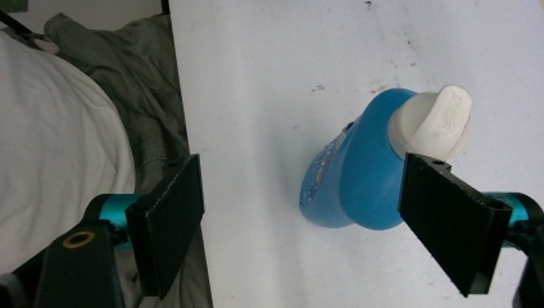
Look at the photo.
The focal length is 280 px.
> the bottle located at [358, 173] further than 30 centimetres from cam
Answer yes or no.
No.
> Is the spot at [42, 50] in excess of 71 centimetres from the lens? Answer yes or no.
No.
> Estimate, in the real 3D scene, the distance from the spot at [121, 12] to the spot at [381, 180]. Write numbers in words.
One hundred twenty-six centimetres.
> What's the depth of the spot at [506, 284] in this frame? Write numbers in words.
Twenty-nine centimetres.
> distance from camera to the spot at [361, 17]? Write numbers in words.
Thirty-six centimetres.
> the depth at the spot at [21, 96]? Write numbers in words.
Twenty-two centimetres.
> What is the distance between the camera and the spot at [121, 12]? Write numbers in words.
One hundred seven centimetres.
